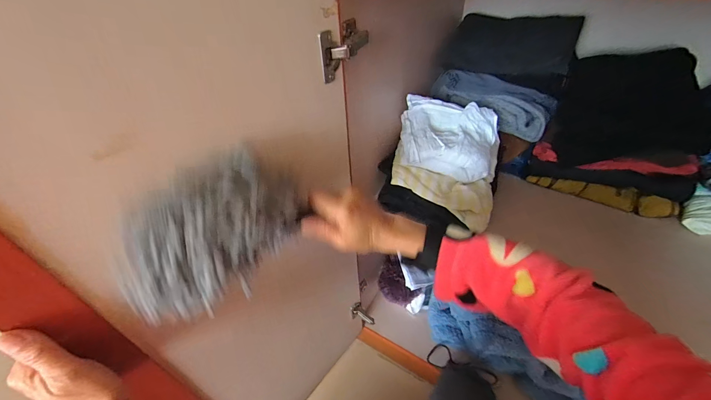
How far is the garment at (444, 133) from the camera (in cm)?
60.6
